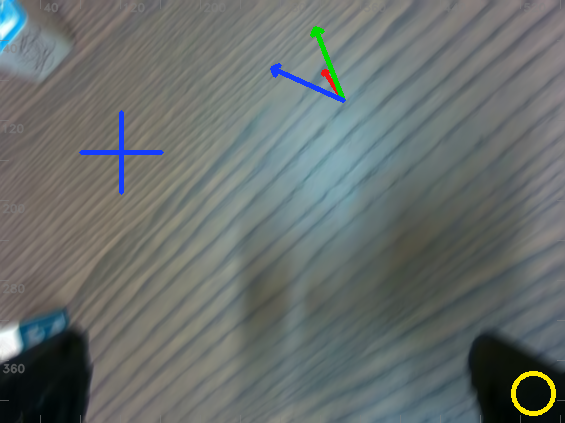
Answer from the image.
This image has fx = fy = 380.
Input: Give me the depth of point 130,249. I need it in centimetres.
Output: 20.7
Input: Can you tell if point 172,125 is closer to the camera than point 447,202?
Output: No
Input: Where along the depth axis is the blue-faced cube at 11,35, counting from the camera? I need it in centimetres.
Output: 19.0
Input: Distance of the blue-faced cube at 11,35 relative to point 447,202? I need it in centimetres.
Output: 22.5
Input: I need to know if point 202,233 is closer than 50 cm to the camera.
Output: Yes
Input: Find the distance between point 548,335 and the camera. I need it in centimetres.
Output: 15.6
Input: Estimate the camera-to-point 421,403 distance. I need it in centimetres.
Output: 17.0
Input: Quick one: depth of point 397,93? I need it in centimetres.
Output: 16.9
